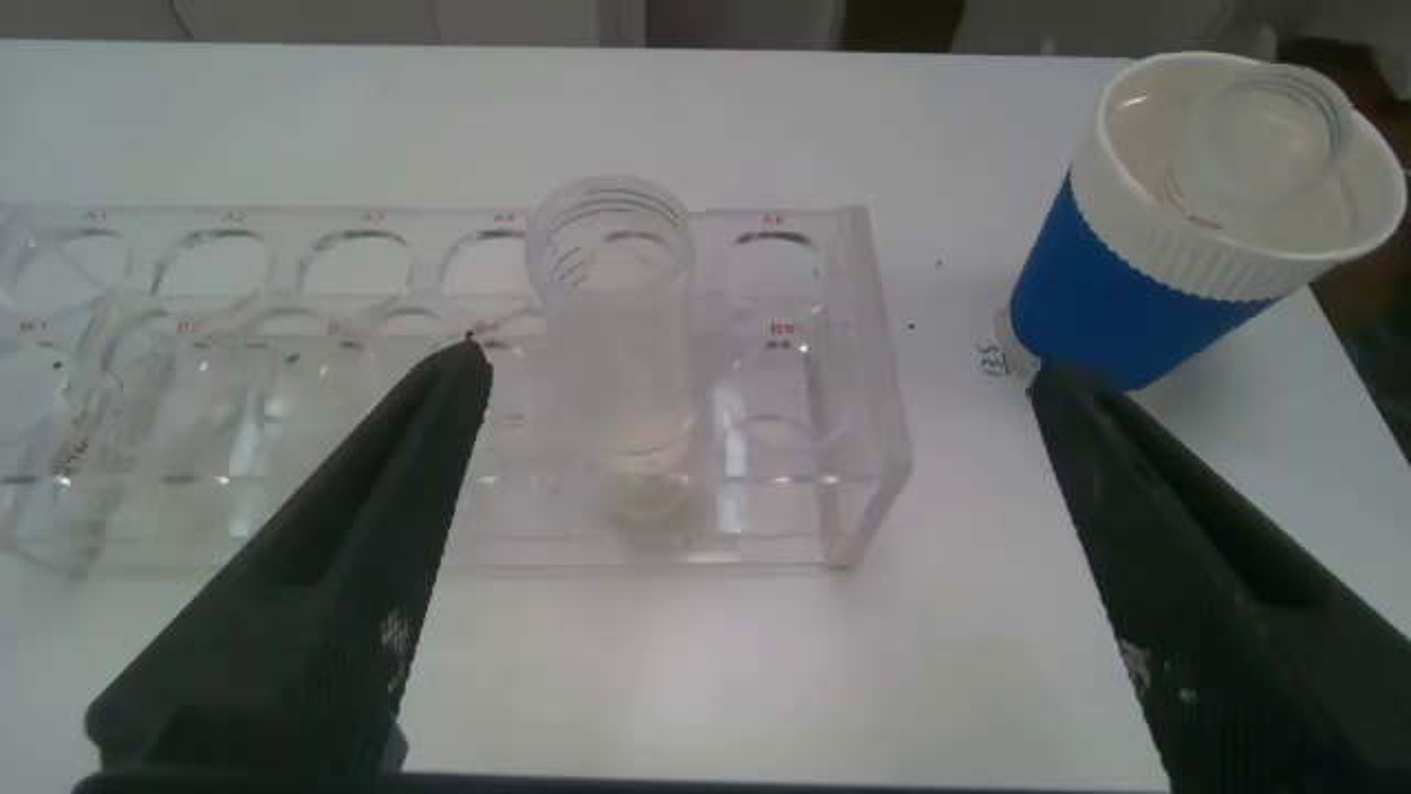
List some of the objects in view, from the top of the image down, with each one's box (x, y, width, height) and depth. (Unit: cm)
blue and white cup: [997, 53, 410, 337], 17.6 cm
clear plastic tube: [1153, 64, 198, 179], 18.5 cm
clear plastic tube: [527, 176, 167, 345], 13.1 cm

